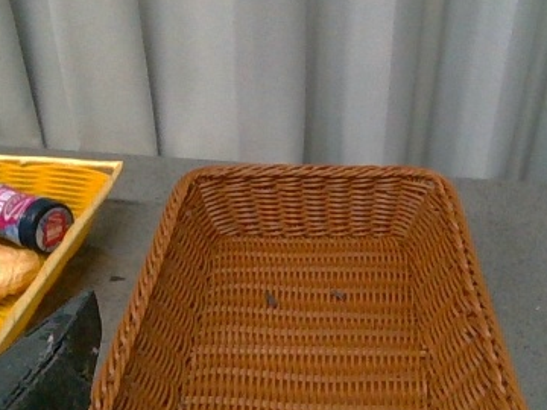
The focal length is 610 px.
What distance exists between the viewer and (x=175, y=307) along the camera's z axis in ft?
1.44

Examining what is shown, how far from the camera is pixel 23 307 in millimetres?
415

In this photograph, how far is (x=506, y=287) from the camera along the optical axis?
501 mm

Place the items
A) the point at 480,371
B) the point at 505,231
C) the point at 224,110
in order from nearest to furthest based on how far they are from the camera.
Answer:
the point at 480,371
the point at 505,231
the point at 224,110

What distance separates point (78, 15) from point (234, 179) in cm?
23.5

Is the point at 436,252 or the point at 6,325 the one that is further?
the point at 436,252

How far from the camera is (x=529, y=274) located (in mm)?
516

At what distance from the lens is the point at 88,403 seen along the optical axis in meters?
0.10

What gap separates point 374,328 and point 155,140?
36.0cm

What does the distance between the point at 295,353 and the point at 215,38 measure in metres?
0.33

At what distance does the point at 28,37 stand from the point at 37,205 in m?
0.24

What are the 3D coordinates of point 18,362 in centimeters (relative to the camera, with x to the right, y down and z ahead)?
(-3.3, 2.0, 8.1)

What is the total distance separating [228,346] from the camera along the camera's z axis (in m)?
0.44

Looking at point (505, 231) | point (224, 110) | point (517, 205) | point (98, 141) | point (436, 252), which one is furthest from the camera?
point (98, 141)

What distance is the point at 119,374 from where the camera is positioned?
0.35 m

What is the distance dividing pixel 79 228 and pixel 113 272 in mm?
67

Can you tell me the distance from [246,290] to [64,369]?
404 mm

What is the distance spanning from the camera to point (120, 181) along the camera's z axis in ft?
2.14

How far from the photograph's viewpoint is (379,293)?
479 millimetres

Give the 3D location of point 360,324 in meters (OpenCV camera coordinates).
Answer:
(0.065, 0.088, 0.454)

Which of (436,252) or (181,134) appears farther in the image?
(181,134)

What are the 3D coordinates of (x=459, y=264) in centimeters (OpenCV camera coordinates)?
(13.3, 4.3, 43.1)

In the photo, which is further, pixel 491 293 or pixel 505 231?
pixel 505 231
